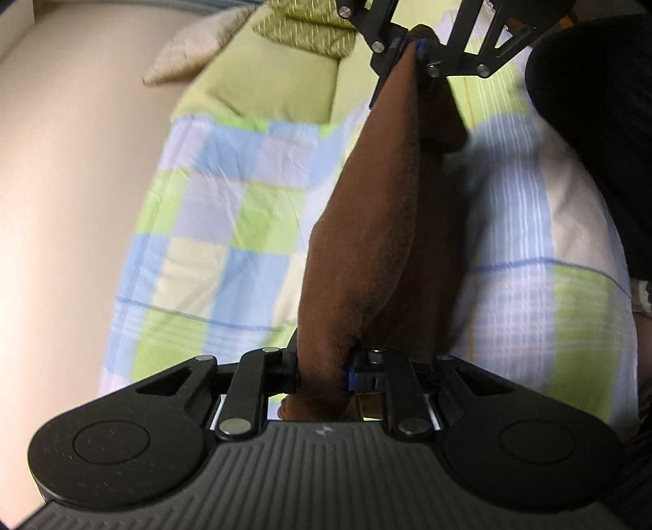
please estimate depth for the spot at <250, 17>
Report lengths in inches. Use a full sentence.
From the lens, the spot at <250, 17> is about 35.2 inches away.
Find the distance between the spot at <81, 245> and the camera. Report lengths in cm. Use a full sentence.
From where the picture was taken, the spot at <81, 245> is about 72.7 centimeters away.
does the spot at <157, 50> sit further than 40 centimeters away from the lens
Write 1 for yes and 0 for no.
1
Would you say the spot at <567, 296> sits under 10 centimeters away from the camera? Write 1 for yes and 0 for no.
0
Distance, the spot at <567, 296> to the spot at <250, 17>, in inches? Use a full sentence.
The spot at <567, 296> and the spot at <250, 17> are 52.8 inches apart.
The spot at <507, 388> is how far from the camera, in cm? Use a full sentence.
In camera coordinates, the spot at <507, 388> has a depth of 7.0 centimeters.
